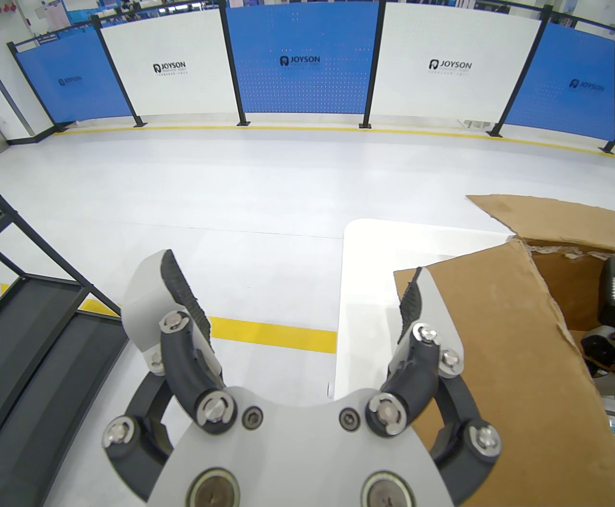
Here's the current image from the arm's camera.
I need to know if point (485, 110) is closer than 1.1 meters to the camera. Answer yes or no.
no
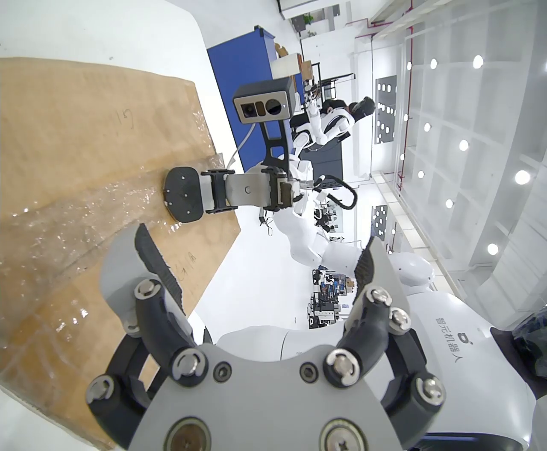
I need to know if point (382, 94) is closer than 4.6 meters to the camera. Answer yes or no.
no
